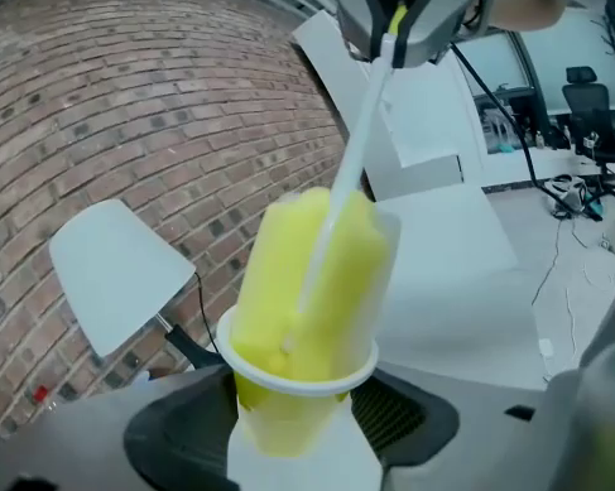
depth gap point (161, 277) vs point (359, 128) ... 0.13 m.
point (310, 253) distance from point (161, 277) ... 0.24 m.
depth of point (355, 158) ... 0.08 m.
